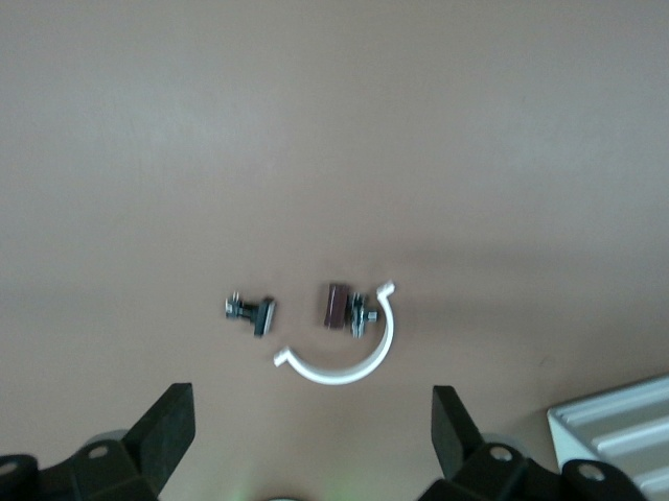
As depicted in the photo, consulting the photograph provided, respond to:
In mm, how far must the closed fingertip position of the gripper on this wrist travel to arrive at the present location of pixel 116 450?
75

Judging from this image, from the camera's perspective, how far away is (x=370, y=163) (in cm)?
54.6

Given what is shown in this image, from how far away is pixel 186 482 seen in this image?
2.021ft

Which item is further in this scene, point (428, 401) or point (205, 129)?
point (428, 401)

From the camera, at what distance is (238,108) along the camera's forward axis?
52.4cm

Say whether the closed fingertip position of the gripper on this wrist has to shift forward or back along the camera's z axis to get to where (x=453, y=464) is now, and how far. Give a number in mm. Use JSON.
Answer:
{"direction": "back", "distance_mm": 41}

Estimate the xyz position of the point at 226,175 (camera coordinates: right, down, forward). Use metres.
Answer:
(-0.148, -0.105, 0.539)

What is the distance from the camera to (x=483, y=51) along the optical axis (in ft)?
1.732

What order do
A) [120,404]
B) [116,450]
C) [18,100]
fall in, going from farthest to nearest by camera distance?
[120,404] > [18,100] > [116,450]

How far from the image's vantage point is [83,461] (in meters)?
0.103

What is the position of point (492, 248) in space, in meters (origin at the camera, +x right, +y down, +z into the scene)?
(0.221, -0.009, 0.576)

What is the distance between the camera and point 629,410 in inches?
23.94

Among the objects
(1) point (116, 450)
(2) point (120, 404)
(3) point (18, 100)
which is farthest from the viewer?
(2) point (120, 404)

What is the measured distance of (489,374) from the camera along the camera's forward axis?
0.611m

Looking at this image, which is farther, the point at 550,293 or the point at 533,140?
the point at 550,293

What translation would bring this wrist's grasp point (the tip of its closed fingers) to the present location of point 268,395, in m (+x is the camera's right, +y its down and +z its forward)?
(-0.093, 0.145, 0.433)

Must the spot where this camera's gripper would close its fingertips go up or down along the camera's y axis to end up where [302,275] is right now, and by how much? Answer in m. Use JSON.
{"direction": "up", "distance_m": 0.034}

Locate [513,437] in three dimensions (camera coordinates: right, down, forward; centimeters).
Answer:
(27.7, 28.8, 63.3)

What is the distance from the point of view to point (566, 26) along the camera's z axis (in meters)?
0.528

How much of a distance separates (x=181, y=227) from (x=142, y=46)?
0.758 feet

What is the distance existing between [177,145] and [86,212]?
0.502 feet

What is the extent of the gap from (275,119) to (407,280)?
0.930 ft

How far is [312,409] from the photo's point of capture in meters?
0.606

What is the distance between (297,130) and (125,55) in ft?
0.763

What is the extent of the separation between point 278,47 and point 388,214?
259 millimetres

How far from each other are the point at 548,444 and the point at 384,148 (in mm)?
530
